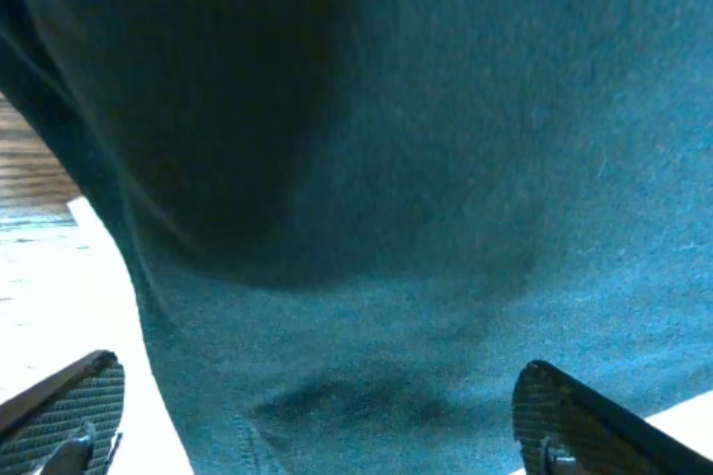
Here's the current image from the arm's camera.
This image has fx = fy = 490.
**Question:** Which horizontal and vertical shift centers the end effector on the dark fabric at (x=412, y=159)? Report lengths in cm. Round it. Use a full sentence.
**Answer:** Along its own axes, the gripper should go toward the dark fabric at (x=412, y=159) by 2 centimetres to the right and 3 centimetres up.

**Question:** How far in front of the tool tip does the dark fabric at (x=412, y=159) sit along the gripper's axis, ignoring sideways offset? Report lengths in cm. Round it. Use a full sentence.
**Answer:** Along the tool axis, the dark fabric at (x=412, y=159) sits beyond the tool tip by 3 centimetres.

